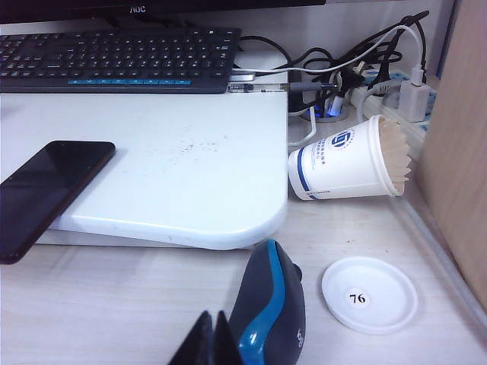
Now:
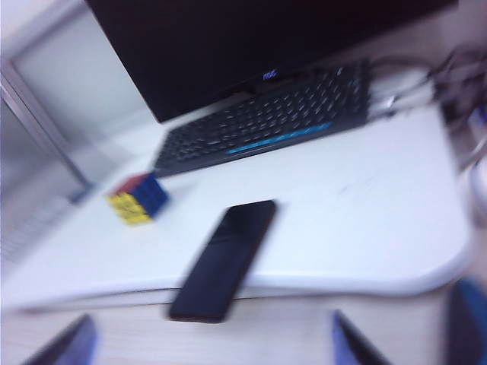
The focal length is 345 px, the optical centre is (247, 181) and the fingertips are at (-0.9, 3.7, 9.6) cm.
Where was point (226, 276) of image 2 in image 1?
[32, 215]
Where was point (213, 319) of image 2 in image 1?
[3, 259]
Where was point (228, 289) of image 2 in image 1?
[31, 229]
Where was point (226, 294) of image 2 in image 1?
[27, 234]
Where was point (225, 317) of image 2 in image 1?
[20, 260]
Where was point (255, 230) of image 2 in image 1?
[81, 170]
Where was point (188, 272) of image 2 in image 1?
out of view
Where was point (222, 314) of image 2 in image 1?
[17, 256]
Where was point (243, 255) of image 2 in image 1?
[60, 195]
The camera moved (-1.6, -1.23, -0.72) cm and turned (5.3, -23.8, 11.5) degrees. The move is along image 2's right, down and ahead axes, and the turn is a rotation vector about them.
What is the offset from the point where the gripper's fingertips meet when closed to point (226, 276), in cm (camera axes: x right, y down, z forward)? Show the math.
Same point in image 1: (32, 215)
Lens distortion: small
Corrected for the turn = (32, 215) rotated by (-5.3, 23.8, -11.5) degrees = (207, 265)
Parallax in x = 207 - 226 = -19 px
Pixels from centre = 207 - 247 = -40 px
Depth = (focal length × move right - pixels from centre × move ahead) / parallax = (345 × (-1.6) - (-40) × (-0.72)) / (-19) = (-552 - 28.8) / (-19) = -580.8 / (-19) = 30.6 cm
Right of the camera = (x - centre x) × depth / focal length = (226 - 247) × 30.6 / 345 = -1.9 cm
Down from the camera = (y - centre y) × depth / focal length = (276 - 181) × 30.6 / 345 = 8.4 cm
From the fingertips = (right, down, depth) - fingertips = (-1.9, 8.4, 30.6) - (-0.9, 3.7, 9.6) = (-1.0, 4.7, 21.0) cm
Between the fingers? no
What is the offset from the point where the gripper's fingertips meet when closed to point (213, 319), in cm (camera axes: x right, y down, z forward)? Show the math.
Same point in image 1: (3, 259)
Lens distortion: small
Corrected for the turn = (3, 259) rotated by (-5.3, 23.8, -11.5) degrees = (192, 306)
Parallax in x = 192 - 213 = -21 px
Pixels from centre = 192 - 247 = -55 px
Depth = (focal length × move right - pixels from centre × move ahead) / parallax = (345 × (-1.6) - (-55) × (-0.72)) / (-21) = (-552 - 39.6) / (-21) = -591.6 / (-21) = 28.2 cm
Right of the camera = (x - centre x) × depth / focal length = (213 - 247) × 28.2 / 345 = -2.8 cm
Down from the camera = (y - centre y) × depth / focal length = (319 - 181) × 28.2 / 345 = 11.3 cm
From the fingertips = (right, down, depth) - fingertips = (-2.8, 11.3, 28.2) - (-0.9, 3.7, 9.6) = (-1.9, 7.6, 18.6) cm
Between the fingers? no
